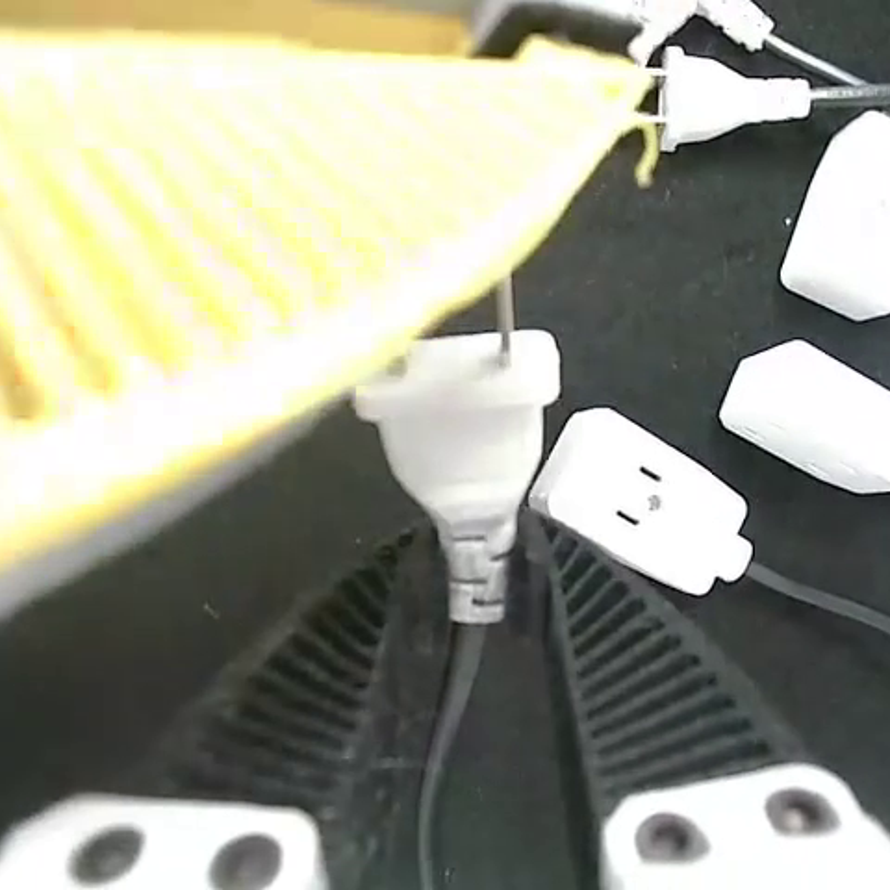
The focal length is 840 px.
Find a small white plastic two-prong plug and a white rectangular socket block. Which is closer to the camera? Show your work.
Small white plastic two-prong plug: at (458, 418), depth ≈ 10.4 cm
White rectangular socket block: at (646, 497), depth ≈ 20.5 cm
Compare the depths: 10.4 < 20.5
Answer: small white plastic two-prong plug
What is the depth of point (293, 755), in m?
0.084
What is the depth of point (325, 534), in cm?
20.7
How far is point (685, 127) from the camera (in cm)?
21.8
